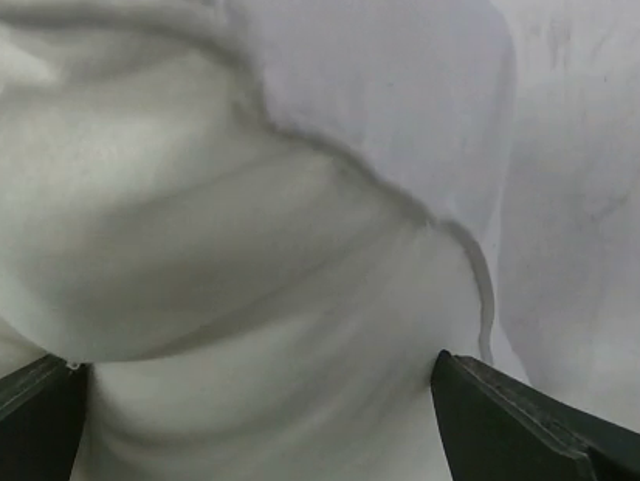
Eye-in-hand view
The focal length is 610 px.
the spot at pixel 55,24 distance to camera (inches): 3.9
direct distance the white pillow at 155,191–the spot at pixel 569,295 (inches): 10.1
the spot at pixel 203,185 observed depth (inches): 4.2
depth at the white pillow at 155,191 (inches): 4.1
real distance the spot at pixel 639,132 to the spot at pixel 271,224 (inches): 10.0
